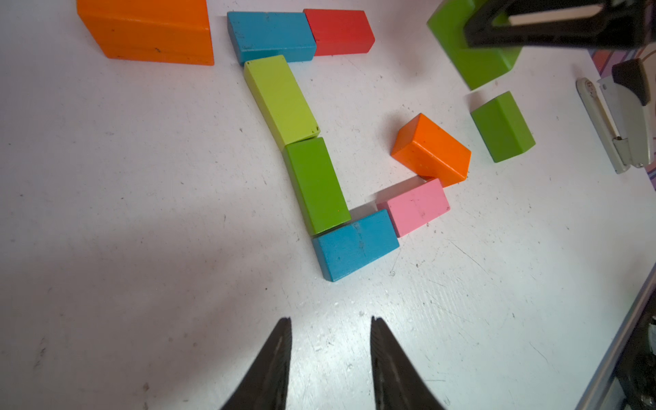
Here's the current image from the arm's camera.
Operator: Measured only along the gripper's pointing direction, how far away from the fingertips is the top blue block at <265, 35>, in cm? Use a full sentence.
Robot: Ignoring sideways offset, the top blue block at <265, 35> is ahead of the fingertips along the gripper's axis by 13 centimeters.
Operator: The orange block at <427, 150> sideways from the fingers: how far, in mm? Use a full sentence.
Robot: The side offset from the fingertips to the orange block at <427, 150> works out to 78 millimeters to the right.
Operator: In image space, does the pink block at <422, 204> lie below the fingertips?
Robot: Nope.
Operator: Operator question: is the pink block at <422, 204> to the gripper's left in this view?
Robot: nope
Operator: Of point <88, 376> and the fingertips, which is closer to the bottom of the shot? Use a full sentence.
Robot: Point <88, 376> is closer to the bottom edge than the fingertips.
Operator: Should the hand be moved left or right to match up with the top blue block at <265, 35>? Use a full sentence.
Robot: Relative to my fingers, the top blue block at <265, 35> is on my left.
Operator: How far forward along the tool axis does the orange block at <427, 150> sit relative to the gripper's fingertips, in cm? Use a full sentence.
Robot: Along the tool axis, the orange block at <427, 150> sits beyond the tool tip by 12 centimeters.
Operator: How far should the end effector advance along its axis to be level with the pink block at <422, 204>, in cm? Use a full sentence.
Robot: For the fingertips to be even with the pink block at <422, 204>, the arm must advance 10 centimeters.
